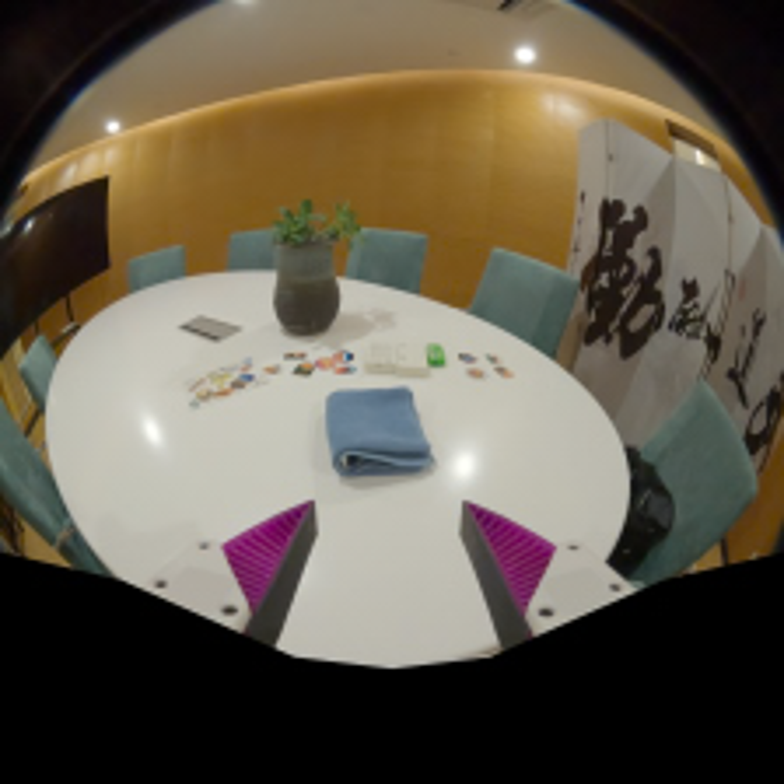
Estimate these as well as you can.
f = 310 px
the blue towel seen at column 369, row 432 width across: 16.2cm
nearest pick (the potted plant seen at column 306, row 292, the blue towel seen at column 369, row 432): the blue towel
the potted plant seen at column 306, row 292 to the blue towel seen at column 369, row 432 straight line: 48.8cm
